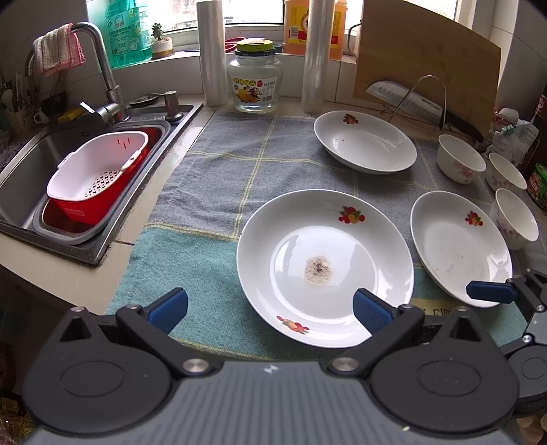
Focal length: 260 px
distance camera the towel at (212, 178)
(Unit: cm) 36.1
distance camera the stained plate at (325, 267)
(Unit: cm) 26.6
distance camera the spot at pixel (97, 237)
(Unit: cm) 31.0
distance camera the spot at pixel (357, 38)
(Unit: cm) 39.8
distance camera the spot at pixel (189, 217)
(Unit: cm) 31.3
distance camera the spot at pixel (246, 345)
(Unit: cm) 22.0
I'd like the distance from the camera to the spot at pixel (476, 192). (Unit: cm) 36.9
